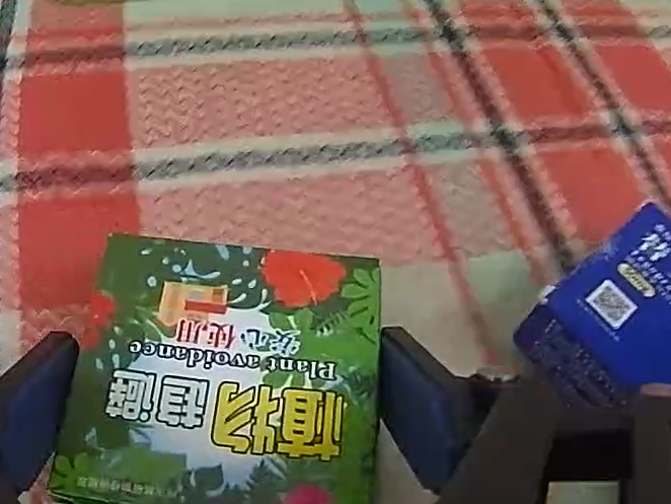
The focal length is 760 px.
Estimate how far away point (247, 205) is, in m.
0.203
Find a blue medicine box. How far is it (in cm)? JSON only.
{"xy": [644, 313], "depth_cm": 15.6}
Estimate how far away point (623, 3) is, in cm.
28.1
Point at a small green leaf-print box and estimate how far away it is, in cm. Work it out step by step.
Location: (227, 368)
Opposite edges: (77, 367), (376, 399)
Size in pixels = sqrt((376 - 77)^2 + (399 - 367)^2) = 301 px
True size: about 5.6 cm
Distance = focal length * true size / size in pixels = 760 * 5.6 / 301 = 14.1 cm
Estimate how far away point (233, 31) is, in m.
0.249
